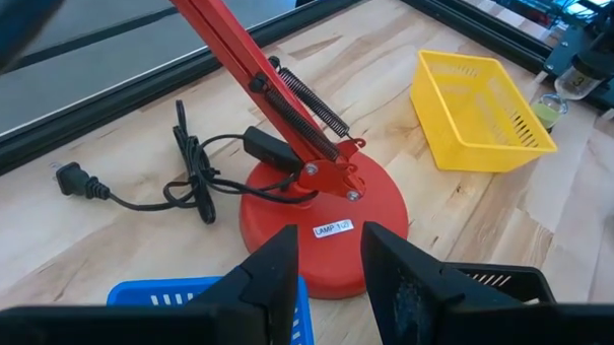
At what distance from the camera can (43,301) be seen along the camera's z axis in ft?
0.72

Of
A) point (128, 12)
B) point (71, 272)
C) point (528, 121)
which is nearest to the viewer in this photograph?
point (71, 272)

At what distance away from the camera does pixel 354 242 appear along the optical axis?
0.26 meters

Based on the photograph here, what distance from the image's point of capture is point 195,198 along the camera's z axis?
0.908 feet

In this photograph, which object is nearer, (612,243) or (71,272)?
(71,272)

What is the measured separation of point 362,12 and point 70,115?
1.478 ft

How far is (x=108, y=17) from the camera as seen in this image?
182.2 cm

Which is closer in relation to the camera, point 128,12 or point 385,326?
point 385,326

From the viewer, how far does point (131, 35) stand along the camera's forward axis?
1771 mm

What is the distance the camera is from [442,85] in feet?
1.40

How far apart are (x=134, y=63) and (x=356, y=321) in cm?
179.4

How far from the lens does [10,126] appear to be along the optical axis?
1.30m

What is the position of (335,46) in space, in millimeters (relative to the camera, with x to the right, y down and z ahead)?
(41, -181, 473)

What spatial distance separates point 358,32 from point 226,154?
31.2 cm

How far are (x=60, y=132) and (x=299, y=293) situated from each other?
26.1 cm

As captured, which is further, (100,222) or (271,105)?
(100,222)

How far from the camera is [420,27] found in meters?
0.55

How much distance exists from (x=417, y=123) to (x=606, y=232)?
0.760ft

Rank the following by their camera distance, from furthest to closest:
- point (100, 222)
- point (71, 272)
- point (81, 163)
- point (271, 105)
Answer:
point (81, 163) → point (100, 222) → point (71, 272) → point (271, 105)

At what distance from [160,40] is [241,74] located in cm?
189.6

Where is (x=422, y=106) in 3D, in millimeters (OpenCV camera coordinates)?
(139, -80, 396)

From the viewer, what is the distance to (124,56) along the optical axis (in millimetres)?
1663

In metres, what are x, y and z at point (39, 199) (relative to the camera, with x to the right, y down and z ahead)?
(-0.218, 0.022, 0.262)
